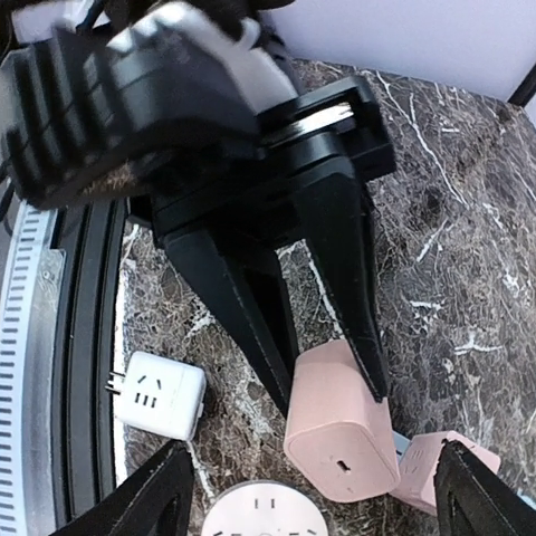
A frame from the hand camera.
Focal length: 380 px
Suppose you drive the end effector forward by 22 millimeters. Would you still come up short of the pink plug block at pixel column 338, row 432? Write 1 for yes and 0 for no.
0

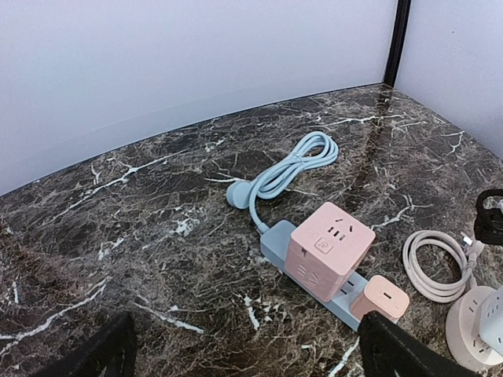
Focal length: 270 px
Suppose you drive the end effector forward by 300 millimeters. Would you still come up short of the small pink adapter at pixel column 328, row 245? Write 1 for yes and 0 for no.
0

